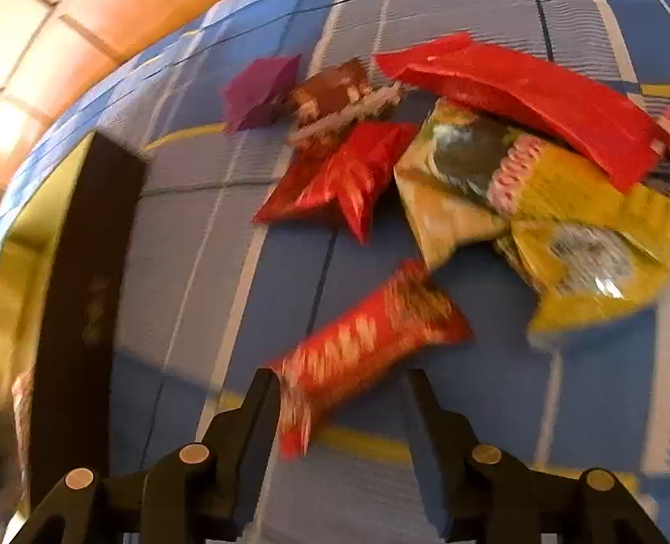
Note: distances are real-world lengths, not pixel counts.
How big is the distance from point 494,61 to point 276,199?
0.116m

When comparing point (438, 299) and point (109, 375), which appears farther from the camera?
point (109, 375)

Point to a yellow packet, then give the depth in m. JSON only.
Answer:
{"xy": [584, 217], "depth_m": 0.092}

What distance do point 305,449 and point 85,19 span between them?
62.2 cm

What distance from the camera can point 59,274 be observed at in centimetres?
18.5

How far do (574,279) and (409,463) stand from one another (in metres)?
0.077

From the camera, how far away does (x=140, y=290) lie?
0.216 meters

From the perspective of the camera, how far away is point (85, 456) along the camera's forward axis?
0.170 metres

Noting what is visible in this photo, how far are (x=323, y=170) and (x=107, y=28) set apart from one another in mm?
530

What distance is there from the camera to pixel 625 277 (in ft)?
0.279

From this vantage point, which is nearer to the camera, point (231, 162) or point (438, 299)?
point (438, 299)

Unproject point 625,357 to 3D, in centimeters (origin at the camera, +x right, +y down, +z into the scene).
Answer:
(8.9, 2.6, 9.5)

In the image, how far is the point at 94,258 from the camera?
0.694ft

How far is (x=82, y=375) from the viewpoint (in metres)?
0.185

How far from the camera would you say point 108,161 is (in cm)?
23.5

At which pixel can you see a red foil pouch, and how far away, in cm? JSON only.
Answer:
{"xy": [342, 180], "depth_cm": 14.3}

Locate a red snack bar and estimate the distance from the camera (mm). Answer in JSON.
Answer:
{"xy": [367, 346], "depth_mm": 125}

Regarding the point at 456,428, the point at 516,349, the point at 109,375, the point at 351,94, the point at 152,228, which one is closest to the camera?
the point at 456,428

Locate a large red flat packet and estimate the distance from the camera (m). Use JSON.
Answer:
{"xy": [533, 104], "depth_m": 0.111}

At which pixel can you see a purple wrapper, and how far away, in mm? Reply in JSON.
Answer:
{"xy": [259, 91], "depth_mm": 181}

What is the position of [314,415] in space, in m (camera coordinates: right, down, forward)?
(-0.007, 0.049, 0.129)

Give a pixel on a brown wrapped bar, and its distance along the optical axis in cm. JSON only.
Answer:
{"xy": [335, 97], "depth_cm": 15.2}

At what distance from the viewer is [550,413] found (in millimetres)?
101
